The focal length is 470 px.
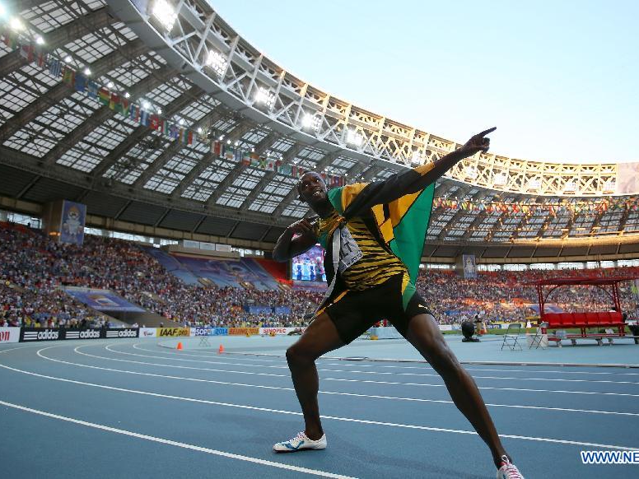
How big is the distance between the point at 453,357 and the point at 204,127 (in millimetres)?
32859

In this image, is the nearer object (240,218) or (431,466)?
(431,466)

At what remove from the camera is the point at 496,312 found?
199 ft

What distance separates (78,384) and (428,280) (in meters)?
60.5

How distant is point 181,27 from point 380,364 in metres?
21.0

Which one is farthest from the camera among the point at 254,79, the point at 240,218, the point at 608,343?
the point at 240,218

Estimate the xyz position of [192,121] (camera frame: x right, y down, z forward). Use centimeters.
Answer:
(-935, -871, 3505)

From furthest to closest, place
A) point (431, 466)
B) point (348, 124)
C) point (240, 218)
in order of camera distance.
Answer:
point (240, 218), point (348, 124), point (431, 466)

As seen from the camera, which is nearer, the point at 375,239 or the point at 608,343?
the point at 375,239

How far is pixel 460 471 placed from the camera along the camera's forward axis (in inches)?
122

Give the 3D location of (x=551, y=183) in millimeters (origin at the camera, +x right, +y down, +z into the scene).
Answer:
(26831, -6519, 53106)

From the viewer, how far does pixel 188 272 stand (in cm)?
5032

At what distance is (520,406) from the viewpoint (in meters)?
5.55

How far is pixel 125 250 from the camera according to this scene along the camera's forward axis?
1857 inches

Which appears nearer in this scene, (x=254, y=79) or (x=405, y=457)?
(x=405, y=457)

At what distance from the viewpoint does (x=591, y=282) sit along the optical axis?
17398mm

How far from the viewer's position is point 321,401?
6.34m

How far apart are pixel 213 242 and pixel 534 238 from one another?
4576 cm

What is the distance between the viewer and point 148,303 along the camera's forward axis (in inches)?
1626

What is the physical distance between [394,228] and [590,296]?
2785 inches

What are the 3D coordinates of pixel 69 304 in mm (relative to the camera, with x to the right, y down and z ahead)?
(-18107, 4699, 34905)

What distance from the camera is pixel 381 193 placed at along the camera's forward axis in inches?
130

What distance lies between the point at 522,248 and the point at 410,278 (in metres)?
75.2
